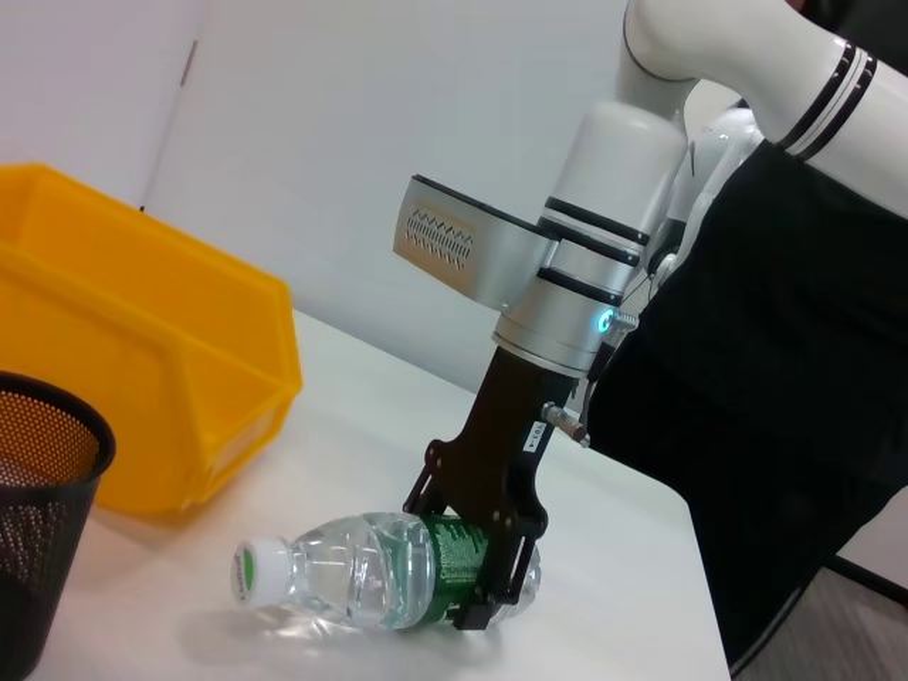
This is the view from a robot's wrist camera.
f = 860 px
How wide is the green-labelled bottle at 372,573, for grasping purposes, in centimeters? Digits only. 5.6
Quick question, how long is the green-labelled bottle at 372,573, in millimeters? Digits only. 130
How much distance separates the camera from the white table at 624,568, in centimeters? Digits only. 64.7
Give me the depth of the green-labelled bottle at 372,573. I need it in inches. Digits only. 17.4
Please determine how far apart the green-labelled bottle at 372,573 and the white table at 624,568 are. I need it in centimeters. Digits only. 27.3
